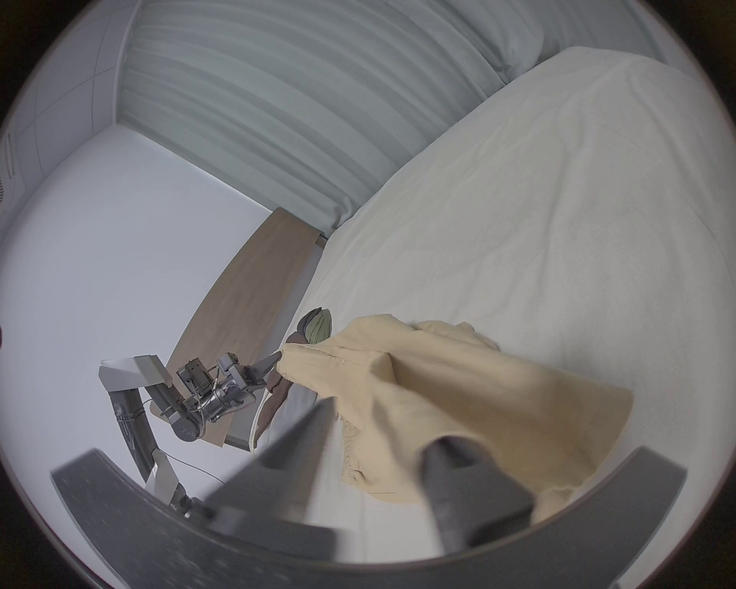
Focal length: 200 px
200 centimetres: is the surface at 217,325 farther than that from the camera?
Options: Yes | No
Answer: No
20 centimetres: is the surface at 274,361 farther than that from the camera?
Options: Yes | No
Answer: Yes
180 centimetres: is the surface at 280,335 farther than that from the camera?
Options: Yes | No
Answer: No
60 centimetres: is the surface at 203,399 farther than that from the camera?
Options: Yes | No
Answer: No
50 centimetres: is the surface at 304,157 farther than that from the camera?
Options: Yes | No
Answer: Yes
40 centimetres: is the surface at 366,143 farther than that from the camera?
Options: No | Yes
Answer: Yes
